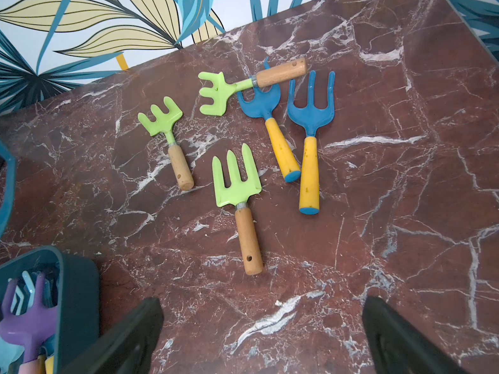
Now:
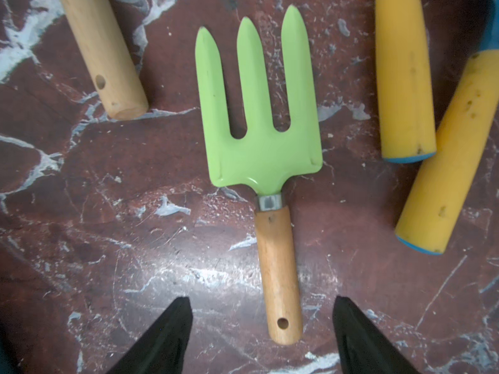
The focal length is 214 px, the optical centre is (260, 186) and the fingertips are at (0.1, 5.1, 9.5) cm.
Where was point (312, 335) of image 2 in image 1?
[276, 287]
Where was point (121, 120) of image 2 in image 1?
[183, 192]
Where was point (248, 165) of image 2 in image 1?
[231, 195]
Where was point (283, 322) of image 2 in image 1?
[249, 258]
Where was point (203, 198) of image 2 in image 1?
[214, 218]
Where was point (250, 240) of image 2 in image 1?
[236, 234]
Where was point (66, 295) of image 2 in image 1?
[142, 289]
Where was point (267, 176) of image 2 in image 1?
[239, 198]
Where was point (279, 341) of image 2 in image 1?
[248, 270]
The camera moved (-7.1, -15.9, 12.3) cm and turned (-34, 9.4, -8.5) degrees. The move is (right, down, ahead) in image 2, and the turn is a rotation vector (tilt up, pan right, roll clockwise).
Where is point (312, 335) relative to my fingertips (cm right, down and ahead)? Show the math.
In image 1: (276, 287)
Lens distortion: small
With the camera's turn undone = (276, 287) rotated by (34, -9.4, 8.5) degrees = (235, 152)
Shift in y = 152 - 335 = -183 px
Pixels from centre = 152 - 186 = -34 px
Depth = (focal length * move down - pixels from centre * move ahead) / shift = (214 * (-15.9) - (-34) * 12.3) / (-183) = (-3402.6 - (-418.2)) / (-183) = -2984.4 / (-183) = 16.3 cm
Right of the camera: about 4.0 cm
Down from the camera: about 10.7 cm
Offset = (right, down, depth) - fingertips = (4.0, 10.7, 16.3) - (0.1, 5.1, 9.5) = (3.9, 5.6, 6.8) cm
Between the fingers? no
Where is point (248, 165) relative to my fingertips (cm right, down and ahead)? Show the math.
In image 1: (231, 195)
Lens distortion: small
With the camera's turn undone = (231, 195) rotated by (34, -9.4, 8.5) degrees = (194, 43)
Shift in y = 43 - 165 = -122 px
Pixels from centre = 43 - 186 = -143 px
Depth = (focal length * move down - pixels from centre * move ahead) / shift = (214 * (-15.9) - (-143) * 12.3) / (-122) = (-3402.6 - (-1758.9)) / (-122) = -1643.7 / (-122) = 13.5 cm
Right of the camera = (x - centre x) * depth / focal length = (248 - 260) * 13.5 / 214 = -0.8 cm
Down from the camera = (y - centre y) * depth / focal length = (165 - 186) * 13.5 / 214 = -1.3 cm
Offset = (right, down, depth) - fingertips = (-0.8, -1.3, 13.5) - (0.1, 5.1, 9.5) = (-0.9, -6.4, 4.0) cm
Between the fingers? no
